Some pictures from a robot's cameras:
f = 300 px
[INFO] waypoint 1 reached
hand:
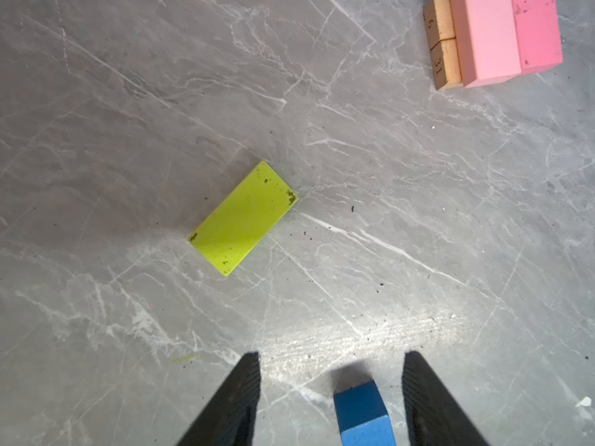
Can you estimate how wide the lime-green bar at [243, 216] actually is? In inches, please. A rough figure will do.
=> 1 inch
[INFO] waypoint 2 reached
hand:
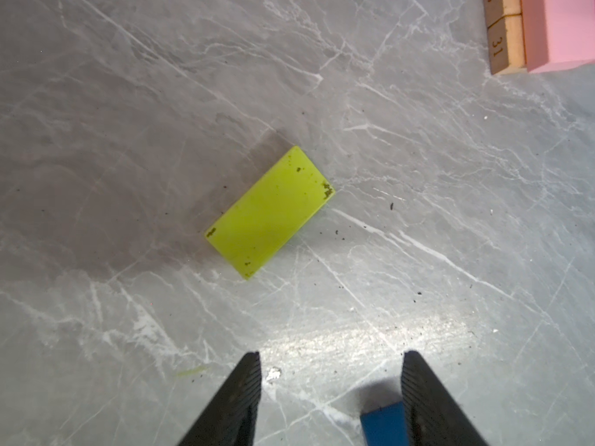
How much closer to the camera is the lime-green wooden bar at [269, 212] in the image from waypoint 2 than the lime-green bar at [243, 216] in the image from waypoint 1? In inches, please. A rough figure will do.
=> 1 inch
